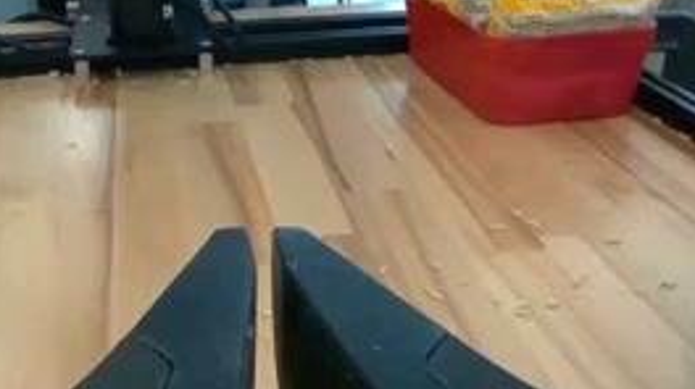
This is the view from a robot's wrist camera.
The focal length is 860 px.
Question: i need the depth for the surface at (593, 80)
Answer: 63.1 cm

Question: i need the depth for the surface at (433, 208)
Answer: 51.9 cm

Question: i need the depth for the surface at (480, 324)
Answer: 41.7 cm

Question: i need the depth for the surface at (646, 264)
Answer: 47.4 cm

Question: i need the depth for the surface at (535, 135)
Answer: 62.1 cm

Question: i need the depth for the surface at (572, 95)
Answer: 63.2 cm

